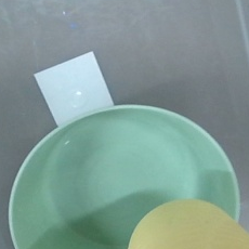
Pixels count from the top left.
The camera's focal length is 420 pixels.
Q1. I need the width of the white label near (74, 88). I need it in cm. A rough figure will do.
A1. 3 cm

